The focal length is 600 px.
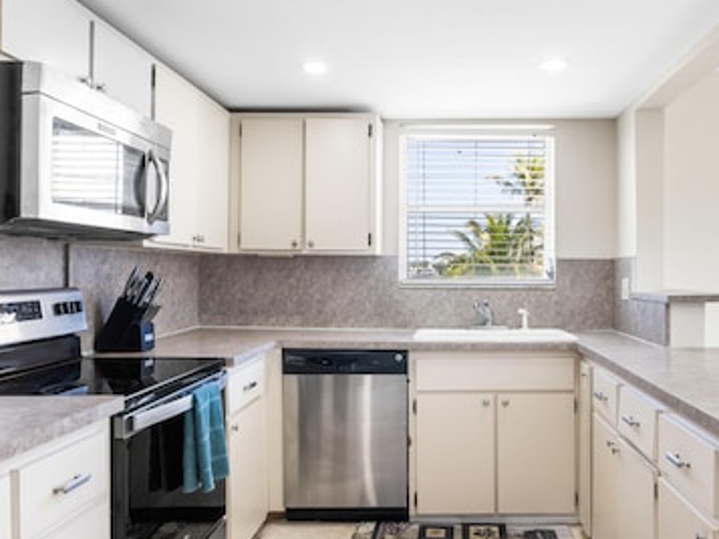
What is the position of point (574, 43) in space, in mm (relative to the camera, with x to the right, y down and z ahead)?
(868, -907, 2307)

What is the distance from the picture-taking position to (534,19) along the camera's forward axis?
2.11 metres

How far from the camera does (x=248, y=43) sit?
2511 millimetres

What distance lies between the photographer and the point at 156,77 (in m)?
2.63

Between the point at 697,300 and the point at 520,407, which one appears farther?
the point at 520,407

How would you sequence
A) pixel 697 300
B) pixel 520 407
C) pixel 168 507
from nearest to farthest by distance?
pixel 168 507 → pixel 697 300 → pixel 520 407

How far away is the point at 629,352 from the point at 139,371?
192cm

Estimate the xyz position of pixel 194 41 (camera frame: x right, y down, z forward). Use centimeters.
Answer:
(-65, -92, 253)

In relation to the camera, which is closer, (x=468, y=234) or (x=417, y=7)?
(x=417, y=7)

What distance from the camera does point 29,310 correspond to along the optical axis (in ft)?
7.27

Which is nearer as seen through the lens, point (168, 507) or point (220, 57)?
point (168, 507)

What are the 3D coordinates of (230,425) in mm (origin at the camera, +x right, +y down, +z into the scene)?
(-514, 644, 2548)

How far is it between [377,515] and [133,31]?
8.06ft

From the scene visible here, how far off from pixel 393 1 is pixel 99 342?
6.01ft

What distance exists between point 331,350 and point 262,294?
857 millimetres

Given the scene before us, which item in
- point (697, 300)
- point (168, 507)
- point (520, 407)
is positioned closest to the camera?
point (168, 507)

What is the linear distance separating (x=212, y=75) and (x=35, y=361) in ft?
4.91

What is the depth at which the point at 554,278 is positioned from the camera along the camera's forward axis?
3512 millimetres

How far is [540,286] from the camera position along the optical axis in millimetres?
3515

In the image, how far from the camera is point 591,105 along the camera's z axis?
3170 millimetres

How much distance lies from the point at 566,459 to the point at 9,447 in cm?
243

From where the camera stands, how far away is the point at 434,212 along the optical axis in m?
3.69

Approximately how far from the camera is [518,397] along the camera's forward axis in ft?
9.56
